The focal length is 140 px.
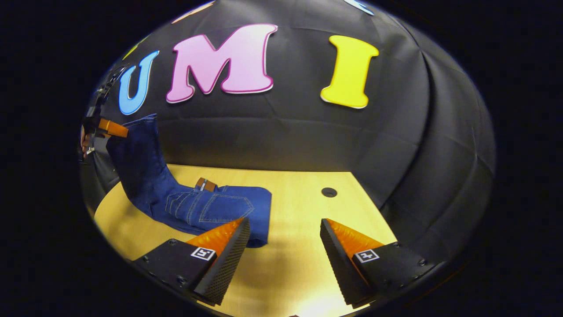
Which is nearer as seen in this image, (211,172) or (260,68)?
(260,68)

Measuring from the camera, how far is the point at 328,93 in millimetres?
350

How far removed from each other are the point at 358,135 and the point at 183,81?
2.048 ft

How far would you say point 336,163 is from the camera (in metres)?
0.509

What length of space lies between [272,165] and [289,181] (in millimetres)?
95

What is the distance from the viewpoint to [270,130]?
42.7cm

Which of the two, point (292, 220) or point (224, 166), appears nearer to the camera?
point (292, 220)

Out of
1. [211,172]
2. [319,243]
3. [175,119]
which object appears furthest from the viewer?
[211,172]

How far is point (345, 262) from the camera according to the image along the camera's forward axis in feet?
0.204

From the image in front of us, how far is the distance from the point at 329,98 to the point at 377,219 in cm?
42.4

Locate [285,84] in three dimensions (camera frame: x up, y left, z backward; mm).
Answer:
(246, -9, -339)

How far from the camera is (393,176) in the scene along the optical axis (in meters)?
0.448

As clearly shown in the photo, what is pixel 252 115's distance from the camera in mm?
393

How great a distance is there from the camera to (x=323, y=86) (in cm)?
34.1

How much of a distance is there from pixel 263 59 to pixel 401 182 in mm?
704

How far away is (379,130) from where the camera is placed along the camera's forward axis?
0.409 meters

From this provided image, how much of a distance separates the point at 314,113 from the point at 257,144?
21.6cm

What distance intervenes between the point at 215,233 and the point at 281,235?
22.7 cm

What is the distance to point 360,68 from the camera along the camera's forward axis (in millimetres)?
289

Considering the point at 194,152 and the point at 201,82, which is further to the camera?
the point at 194,152

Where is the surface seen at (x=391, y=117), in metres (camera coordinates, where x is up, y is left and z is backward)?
(0.181, -0.390, -0.368)

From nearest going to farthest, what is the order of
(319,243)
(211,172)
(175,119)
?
(319,243)
(175,119)
(211,172)

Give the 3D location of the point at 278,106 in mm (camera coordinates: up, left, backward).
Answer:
(182, 12, -378)
